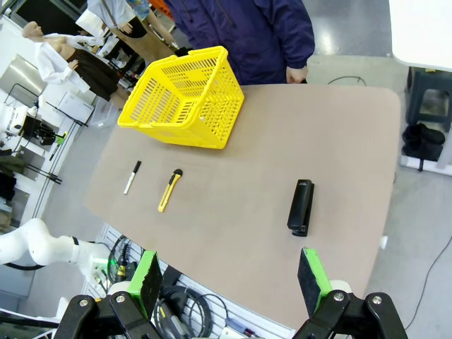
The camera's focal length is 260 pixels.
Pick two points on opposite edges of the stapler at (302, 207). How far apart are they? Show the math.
Actual size ≈ 4.3 cm
Edge pixels: (291, 206), (311, 209)
Apparent size = sqrt((311 - 291)^2 + (209 - 206)^2) = 20 px
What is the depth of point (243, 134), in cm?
71.6
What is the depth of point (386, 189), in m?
0.459
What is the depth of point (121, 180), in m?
0.966
